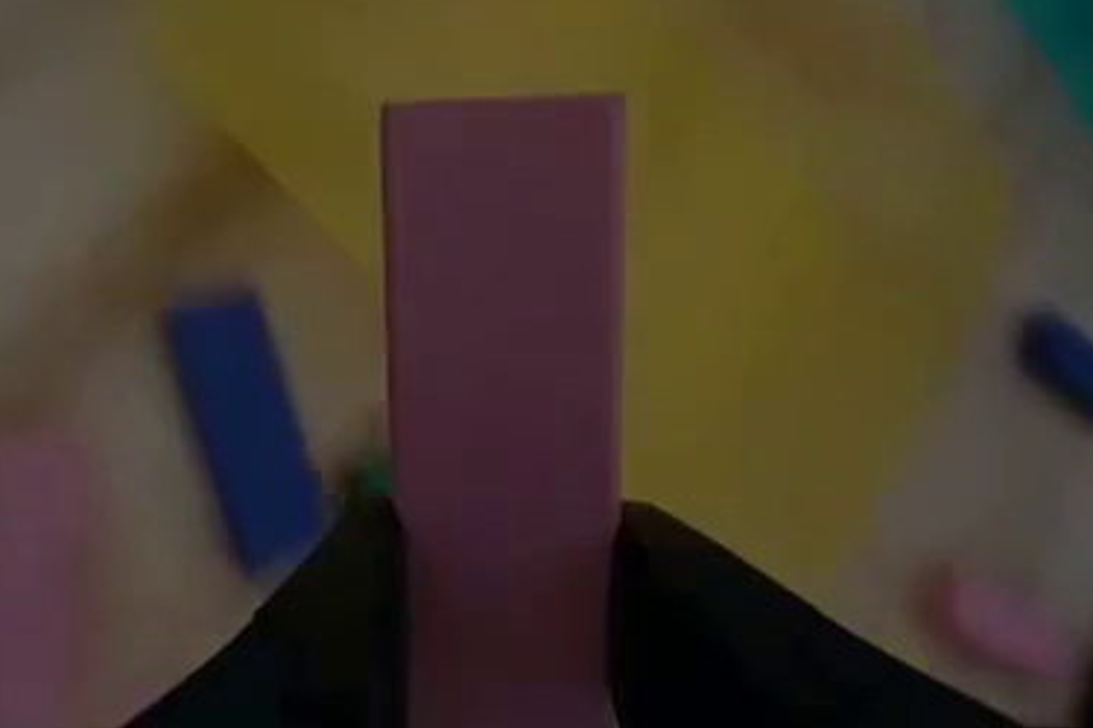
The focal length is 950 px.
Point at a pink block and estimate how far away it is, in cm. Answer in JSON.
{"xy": [504, 165], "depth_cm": 9.1}
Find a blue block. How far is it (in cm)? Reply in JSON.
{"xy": [270, 486], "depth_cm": 25.2}
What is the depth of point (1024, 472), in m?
0.43
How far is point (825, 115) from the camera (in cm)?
39.9
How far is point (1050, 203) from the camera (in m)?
0.47
